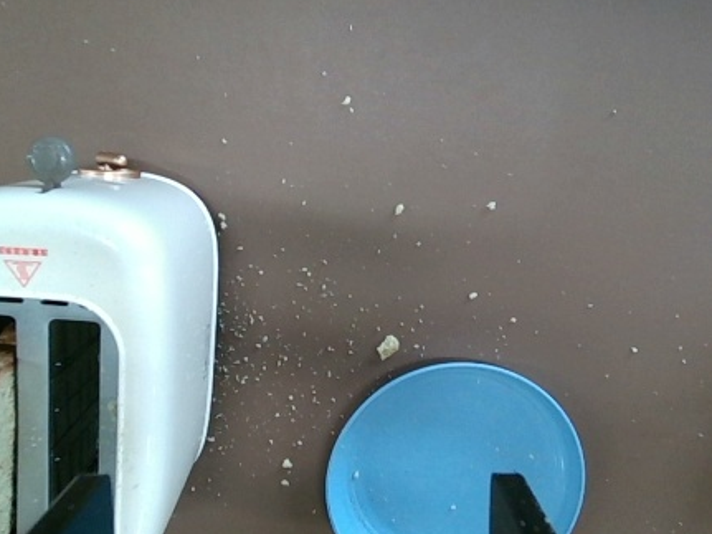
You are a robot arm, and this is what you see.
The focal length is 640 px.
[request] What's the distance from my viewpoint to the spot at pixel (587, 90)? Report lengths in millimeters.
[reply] Roughly 463 millimeters
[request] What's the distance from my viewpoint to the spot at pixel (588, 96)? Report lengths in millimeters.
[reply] Roughly 464 millimeters
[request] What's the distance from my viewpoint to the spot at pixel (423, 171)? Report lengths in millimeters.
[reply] Roughly 468 millimeters
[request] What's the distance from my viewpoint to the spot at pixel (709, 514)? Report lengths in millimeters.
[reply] Roughly 537 millimeters
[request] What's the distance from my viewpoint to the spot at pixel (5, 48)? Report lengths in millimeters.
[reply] Roughly 433 millimeters
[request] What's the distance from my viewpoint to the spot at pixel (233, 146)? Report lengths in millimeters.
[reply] Roughly 456 millimeters
